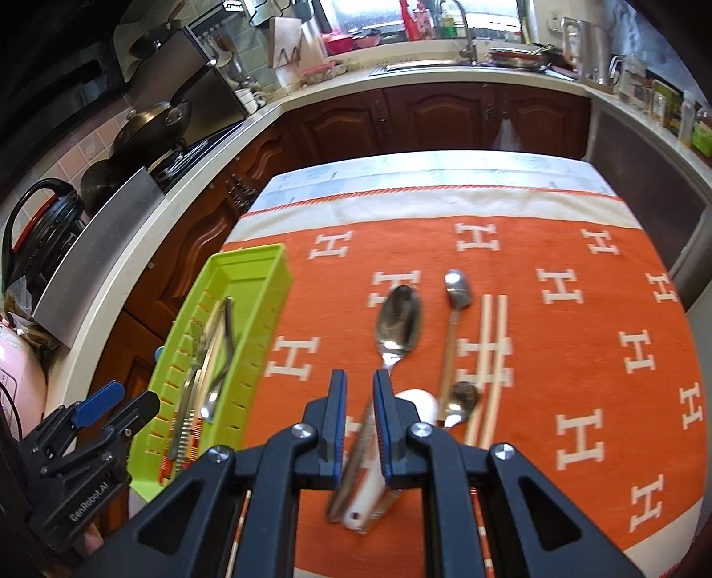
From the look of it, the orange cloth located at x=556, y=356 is 0.18 m from the camera.
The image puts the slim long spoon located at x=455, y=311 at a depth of 0.23 m.
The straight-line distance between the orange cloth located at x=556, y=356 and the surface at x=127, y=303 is 0.57 m.
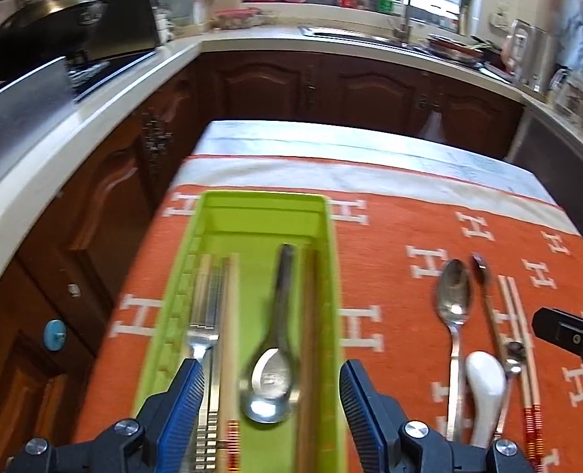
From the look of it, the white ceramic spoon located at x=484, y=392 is 0.19 m from the camera.
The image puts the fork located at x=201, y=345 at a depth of 0.22 m.
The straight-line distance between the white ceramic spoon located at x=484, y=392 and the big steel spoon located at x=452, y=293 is 0.09 m.
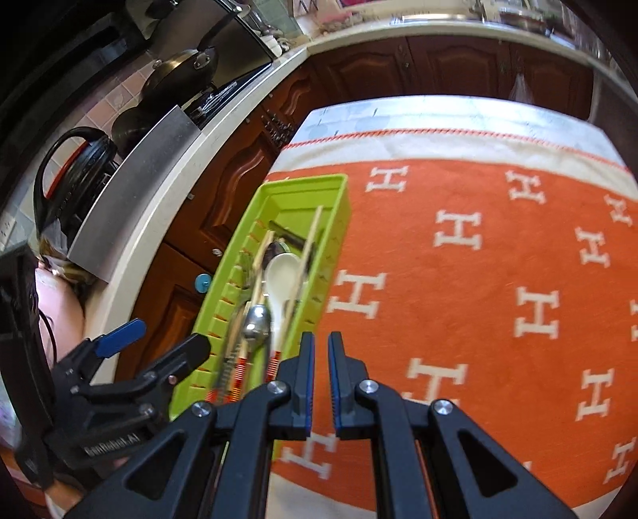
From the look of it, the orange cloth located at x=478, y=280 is 0.18 m from the camera.
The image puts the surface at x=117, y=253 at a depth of 0.29 m.
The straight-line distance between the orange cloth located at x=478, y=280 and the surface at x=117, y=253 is 0.48 m.
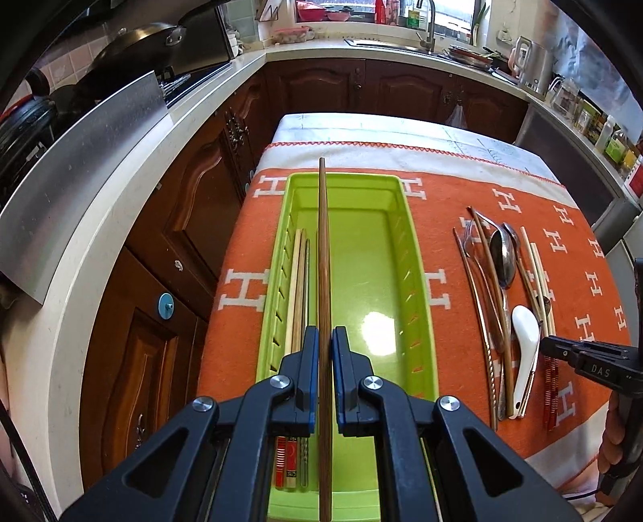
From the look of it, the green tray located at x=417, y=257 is 0.19 m from the camera.
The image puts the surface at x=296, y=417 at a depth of 0.07 m.
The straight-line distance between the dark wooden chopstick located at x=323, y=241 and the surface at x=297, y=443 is 0.15 m.
